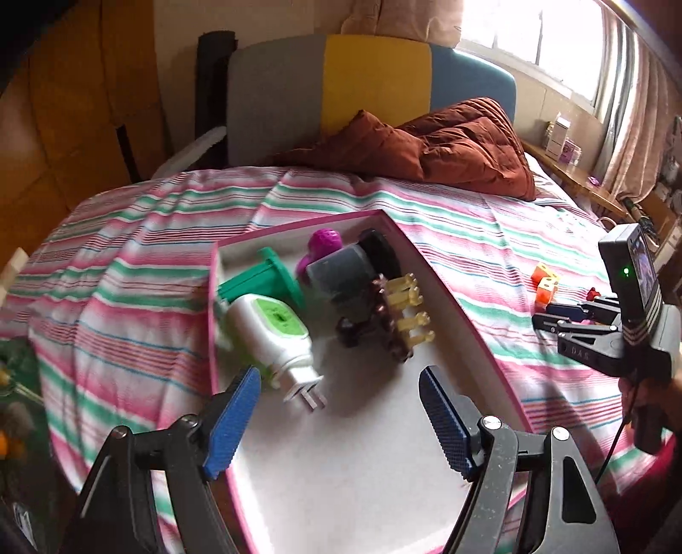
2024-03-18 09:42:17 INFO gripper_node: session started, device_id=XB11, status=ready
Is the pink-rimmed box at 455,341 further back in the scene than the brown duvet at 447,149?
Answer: no
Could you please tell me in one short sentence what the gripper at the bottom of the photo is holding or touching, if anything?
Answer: The gripper's jaws are open and it isn't holding anything.
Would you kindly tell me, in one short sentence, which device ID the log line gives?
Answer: The device ID in the log line is XB11.
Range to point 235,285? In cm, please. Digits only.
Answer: 19.5
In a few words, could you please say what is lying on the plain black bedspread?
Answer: The bedspread is striped, not plain black; a tray of objects lies on it.
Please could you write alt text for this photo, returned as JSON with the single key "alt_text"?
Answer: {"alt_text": "Open gripper jaws over a pink-rimmed white tray of small objects on a striped bedspread, with a second gripper at the right."}
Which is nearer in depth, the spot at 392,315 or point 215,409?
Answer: point 215,409
